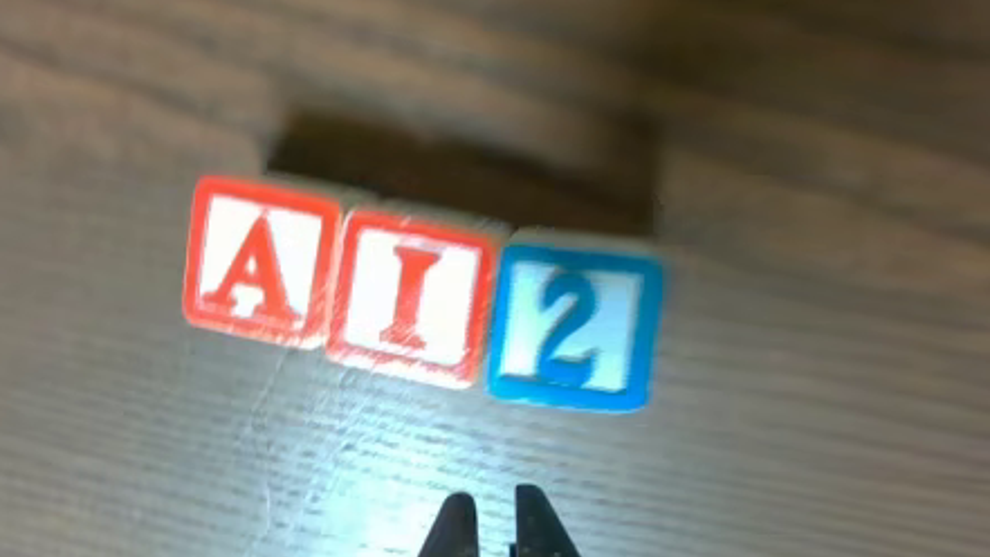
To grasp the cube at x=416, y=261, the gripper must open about 1.1 inches.
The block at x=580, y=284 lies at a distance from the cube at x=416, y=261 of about 1.2 inches.
